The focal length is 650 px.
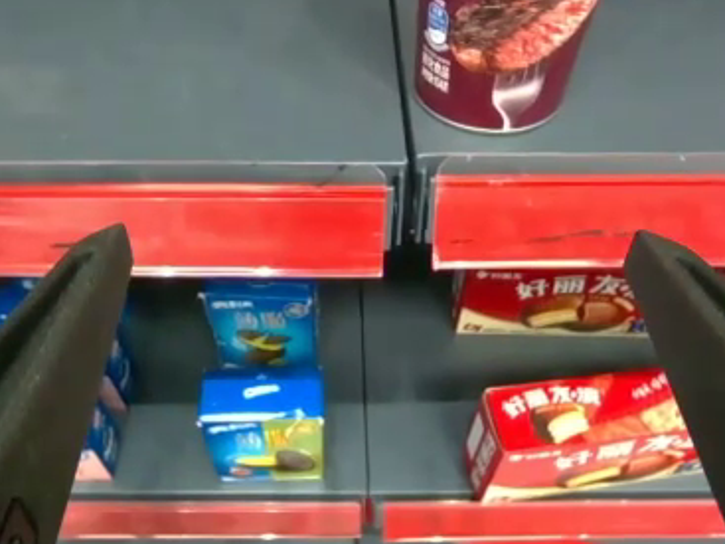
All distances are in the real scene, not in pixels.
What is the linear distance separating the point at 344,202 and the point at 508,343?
1.451ft

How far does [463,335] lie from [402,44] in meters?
0.405

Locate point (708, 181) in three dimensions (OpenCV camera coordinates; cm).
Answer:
(13.9, -3.7, 26.5)

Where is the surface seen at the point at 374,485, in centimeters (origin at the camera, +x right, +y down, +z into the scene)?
(1.0, 19.0, 57.4)

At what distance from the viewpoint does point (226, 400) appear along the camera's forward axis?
0.487 metres

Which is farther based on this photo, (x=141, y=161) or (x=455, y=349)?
(x=455, y=349)

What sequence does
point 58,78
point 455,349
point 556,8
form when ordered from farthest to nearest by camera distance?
point 455,349
point 58,78
point 556,8

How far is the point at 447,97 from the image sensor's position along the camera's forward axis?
269 mm

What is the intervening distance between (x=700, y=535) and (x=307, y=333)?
403mm

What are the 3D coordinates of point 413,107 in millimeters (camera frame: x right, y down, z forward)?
(22, -71, 284)

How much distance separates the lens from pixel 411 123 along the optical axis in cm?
27.8

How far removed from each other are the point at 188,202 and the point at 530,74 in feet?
0.473

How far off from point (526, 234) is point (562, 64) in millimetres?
69

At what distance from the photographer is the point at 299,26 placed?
1.045 ft

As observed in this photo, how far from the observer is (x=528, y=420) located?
51.1cm

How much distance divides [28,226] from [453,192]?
175 millimetres

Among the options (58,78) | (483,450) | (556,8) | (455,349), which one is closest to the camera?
(556,8)

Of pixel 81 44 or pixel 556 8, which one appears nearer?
pixel 556 8

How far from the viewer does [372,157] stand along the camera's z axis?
26.5cm

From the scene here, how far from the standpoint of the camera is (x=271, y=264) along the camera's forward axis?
27.2 cm

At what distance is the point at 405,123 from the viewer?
28.4 centimetres

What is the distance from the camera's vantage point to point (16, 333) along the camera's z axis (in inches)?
3.57

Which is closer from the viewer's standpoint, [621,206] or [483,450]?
[621,206]
